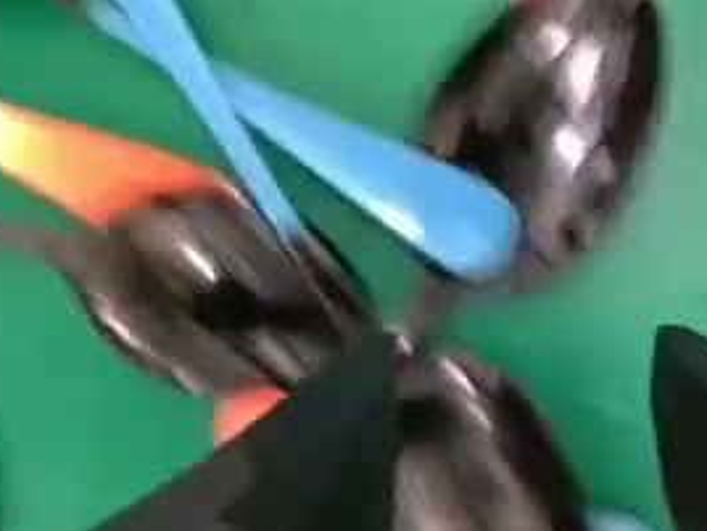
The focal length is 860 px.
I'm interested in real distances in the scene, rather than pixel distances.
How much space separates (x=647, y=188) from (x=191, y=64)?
0.315ft

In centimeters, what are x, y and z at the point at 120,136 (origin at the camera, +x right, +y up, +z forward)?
(-4.8, 2.7, 18.3)

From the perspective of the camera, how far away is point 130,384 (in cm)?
18.1

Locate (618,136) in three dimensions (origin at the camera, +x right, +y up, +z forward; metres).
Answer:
(0.051, 0.025, 0.159)

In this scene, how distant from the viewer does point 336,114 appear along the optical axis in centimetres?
17.6

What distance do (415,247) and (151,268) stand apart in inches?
1.99

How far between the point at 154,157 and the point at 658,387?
116 mm

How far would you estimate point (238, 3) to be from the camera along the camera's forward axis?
181 millimetres

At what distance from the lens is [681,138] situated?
0.165 meters

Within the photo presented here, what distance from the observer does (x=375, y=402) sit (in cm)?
8.3

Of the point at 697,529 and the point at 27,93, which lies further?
the point at 27,93

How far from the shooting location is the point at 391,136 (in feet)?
0.571

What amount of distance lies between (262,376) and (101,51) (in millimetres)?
78

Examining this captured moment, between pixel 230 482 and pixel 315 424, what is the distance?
0.012 m

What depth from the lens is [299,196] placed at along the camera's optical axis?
0.585 ft

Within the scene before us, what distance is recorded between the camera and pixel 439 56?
0.174 metres

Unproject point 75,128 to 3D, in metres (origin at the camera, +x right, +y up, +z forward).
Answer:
(-0.057, 0.029, 0.183)

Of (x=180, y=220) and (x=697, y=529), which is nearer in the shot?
(x=697, y=529)

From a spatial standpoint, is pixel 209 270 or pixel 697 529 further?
pixel 209 270

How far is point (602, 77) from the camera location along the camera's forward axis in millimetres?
156

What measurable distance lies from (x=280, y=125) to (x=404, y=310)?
0.045 m
